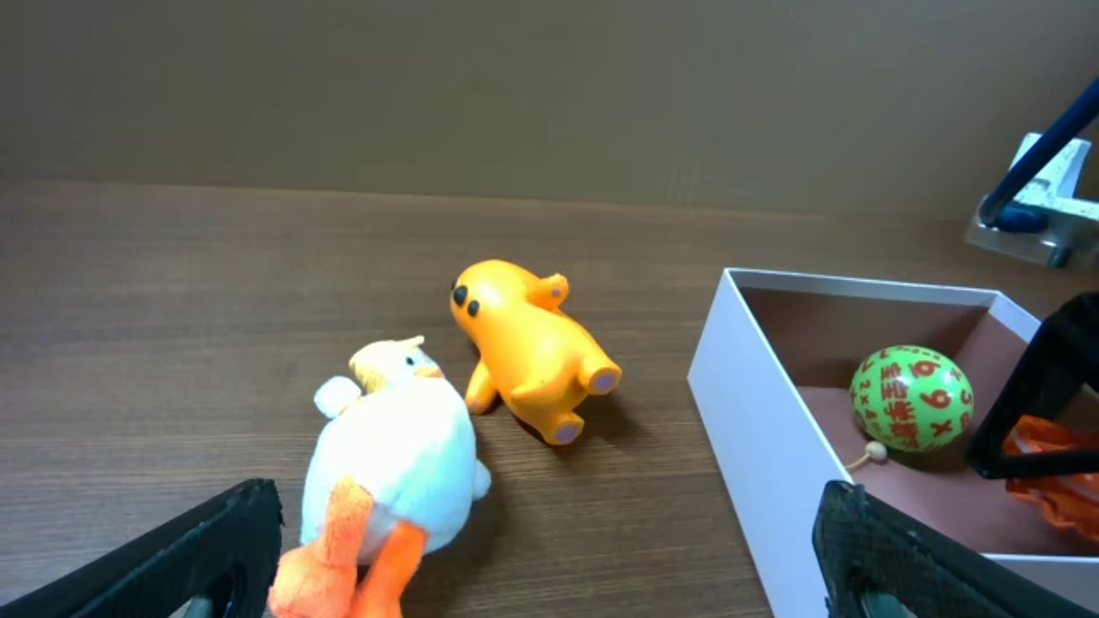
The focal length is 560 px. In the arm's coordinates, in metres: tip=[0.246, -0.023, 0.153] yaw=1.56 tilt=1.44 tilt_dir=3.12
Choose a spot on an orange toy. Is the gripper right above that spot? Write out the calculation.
Orange toy: at (543, 366)
Going straight down, the gripper lands: below the picture
Offset right in the picture: about 0.009 m
Offset up in the picture: about 0.177 m
Picture right, in the arm's axes = (cos(yaw), sin(yaw)) = (cos(1.56), sin(1.56)) = (0.011, 1.000)
Picture up, in the arm's axes = (-sin(yaw), cos(yaw)) = (-1.000, 0.011)
Move = offset right * picture right + offset up * picture up = 0.009 * (0.011, 1.000) + 0.177 * (-1.000, 0.011) = (-0.177, 0.011) m
Goal = tip + move = (0.246, -0.023) + (-0.177, 0.011) = (0.069, -0.012) m
Distance to move = sqrt((-0.177)^2 + 0.011^2) = 0.177 m
Lined up (within 0.02 m)? 0.177 >= 0.02, so no
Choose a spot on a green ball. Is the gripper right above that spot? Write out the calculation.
Green ball: at (910, 385)
Going straight down, the gripper lands: below the picture
Offset right in the picture: about 0.226 m
Offset up in the picture: about 0.186 m
Picture right, in the arm's axes = (cos(yaw), sin(yaw)) = (cos(1.56), sin(1.56)) = (0.011, 1.000)
Picture up, in the arm's axes = (-sin(yaw), cos(yaw)) = (-1.000, 0.011)
Move = offset right * picture right + offset up * picture up = 0.226 * (0.011, 1.000) + 0.186 * (-1.000, 0.011) = (-0.184, 0.228) m
Goal = tip + move = (0.246, -0.023) + (-0.184, 0.228) = (0.062, 0.205) m
Distance to move = sqrt((-0.184)^2 + 0.228^2) = 0.293 m
Lined up (within 0.02 m)? 0.293 >= 0.02, so no
